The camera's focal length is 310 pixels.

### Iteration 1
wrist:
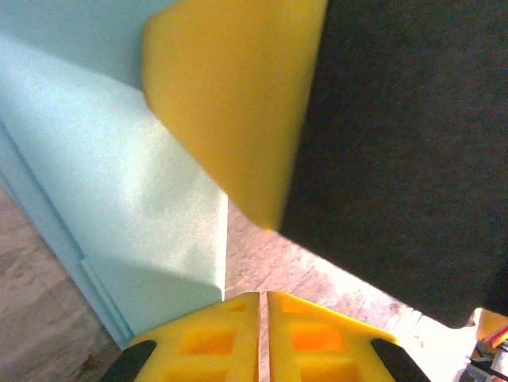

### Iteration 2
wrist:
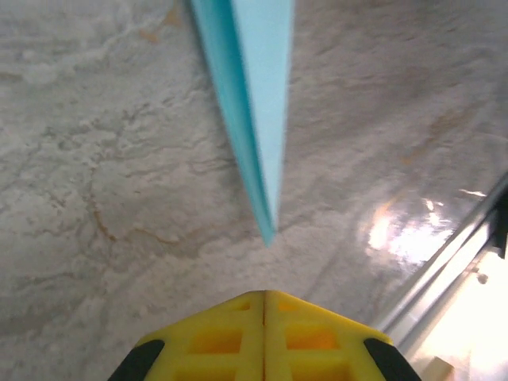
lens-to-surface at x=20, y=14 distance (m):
0.06
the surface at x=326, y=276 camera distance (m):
0.14
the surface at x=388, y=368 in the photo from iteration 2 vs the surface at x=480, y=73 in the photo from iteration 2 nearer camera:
surface at x=388, y=368 in the photo from iteration 2
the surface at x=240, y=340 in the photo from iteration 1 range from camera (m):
0.06
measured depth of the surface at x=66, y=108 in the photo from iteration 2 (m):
0.07
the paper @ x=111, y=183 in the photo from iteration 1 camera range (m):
0.06
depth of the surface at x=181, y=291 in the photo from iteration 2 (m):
0.10
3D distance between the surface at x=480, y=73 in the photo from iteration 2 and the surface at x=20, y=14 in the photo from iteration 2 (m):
0.22
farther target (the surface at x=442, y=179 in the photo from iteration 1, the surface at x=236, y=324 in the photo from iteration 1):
surface at x=236, y=324 in the photo from iteration 1
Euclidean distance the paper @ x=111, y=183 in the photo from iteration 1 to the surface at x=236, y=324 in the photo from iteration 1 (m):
0.04
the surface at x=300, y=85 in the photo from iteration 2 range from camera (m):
0.11
